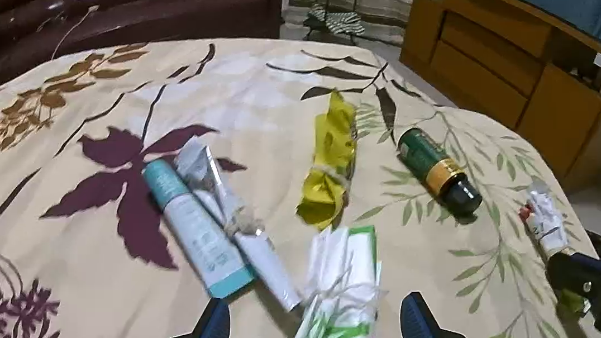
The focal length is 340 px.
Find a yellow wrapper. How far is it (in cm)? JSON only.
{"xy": [323, 199], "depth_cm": 18.0}
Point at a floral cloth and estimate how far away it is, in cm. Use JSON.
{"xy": [22, 255], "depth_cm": 13.8}
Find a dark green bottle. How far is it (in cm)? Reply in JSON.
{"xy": [425, 159], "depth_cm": 21.5}
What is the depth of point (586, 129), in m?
1.002
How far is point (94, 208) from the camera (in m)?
0.170
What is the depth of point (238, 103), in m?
0.261
